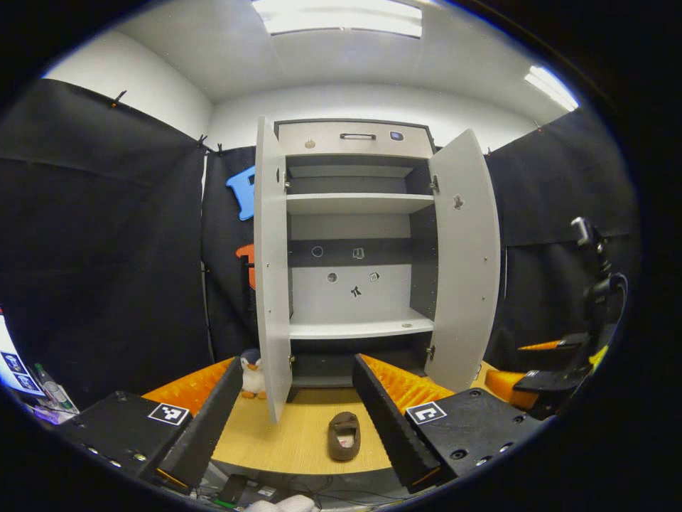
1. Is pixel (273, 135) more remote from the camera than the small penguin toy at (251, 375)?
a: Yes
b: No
b
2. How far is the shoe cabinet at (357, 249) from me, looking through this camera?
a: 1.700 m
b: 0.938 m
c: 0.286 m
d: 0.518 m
b
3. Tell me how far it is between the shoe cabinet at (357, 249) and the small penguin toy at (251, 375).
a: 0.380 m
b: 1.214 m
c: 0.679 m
c
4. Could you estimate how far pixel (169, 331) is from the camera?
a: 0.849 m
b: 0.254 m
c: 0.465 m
a
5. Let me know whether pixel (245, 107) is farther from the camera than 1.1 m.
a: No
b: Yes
b
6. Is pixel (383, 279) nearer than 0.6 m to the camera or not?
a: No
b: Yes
a
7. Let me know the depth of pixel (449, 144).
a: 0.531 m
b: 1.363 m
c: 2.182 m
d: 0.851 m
a
